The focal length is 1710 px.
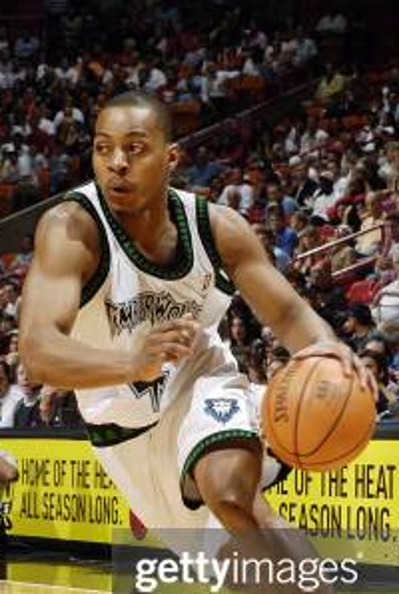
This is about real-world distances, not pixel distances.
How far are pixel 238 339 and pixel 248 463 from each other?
8.15 m

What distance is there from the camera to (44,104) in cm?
2353

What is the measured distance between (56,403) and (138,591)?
121 inches

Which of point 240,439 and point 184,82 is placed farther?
point 184,82

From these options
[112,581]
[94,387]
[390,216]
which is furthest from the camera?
[390,216]

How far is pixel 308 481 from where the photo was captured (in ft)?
32.0

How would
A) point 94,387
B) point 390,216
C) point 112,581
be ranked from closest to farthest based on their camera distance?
1. point 94,387
2. point 112,581
3. point 390,216

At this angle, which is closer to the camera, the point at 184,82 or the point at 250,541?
the point at 250,541

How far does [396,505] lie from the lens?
9.18m

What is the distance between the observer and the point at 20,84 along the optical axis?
24458mm

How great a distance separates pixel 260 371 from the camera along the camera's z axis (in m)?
11.4

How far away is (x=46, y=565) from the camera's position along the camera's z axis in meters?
11.4

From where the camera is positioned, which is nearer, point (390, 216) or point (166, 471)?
point (166, 471)

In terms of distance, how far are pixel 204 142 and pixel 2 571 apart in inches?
439

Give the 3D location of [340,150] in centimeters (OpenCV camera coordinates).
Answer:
(146, -152, 1782)

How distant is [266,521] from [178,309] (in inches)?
28.1

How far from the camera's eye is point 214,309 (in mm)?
5075

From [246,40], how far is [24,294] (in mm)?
19200

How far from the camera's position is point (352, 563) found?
934 cm

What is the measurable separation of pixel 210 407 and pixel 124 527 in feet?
21.0

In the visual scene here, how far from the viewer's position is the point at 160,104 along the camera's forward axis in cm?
500

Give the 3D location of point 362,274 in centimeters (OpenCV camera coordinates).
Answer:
(136, -19, 1436)

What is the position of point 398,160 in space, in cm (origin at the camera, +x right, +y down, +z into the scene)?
(180, -124, 1560)
